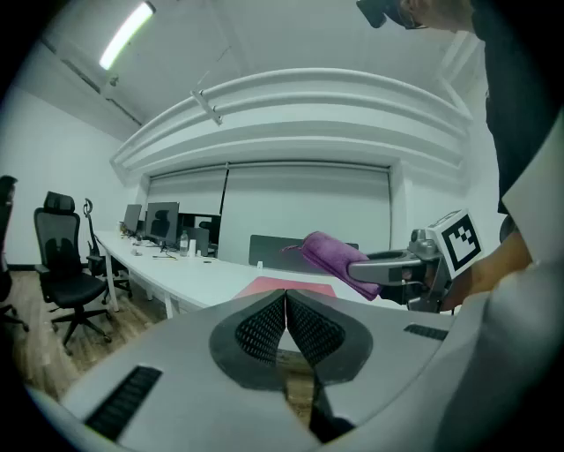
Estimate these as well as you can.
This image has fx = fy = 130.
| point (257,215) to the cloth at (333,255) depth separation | 1.11 meters |
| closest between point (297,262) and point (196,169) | point (297,262) |
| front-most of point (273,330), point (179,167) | point (273,330) |
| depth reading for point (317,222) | 1.20 meters |
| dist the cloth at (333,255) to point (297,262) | 0.77 meters |
